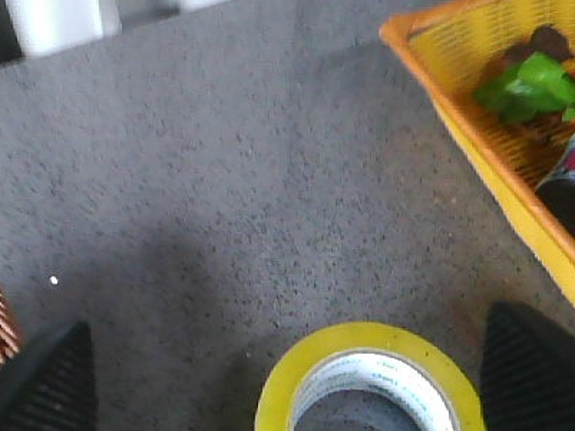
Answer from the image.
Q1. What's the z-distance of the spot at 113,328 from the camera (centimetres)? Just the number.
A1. 41.1

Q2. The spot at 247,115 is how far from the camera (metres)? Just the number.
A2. 0.507

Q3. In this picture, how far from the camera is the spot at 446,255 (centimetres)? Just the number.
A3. 43.5

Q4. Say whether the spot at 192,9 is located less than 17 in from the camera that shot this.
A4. no

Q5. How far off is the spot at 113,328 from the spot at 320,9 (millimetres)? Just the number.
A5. 311

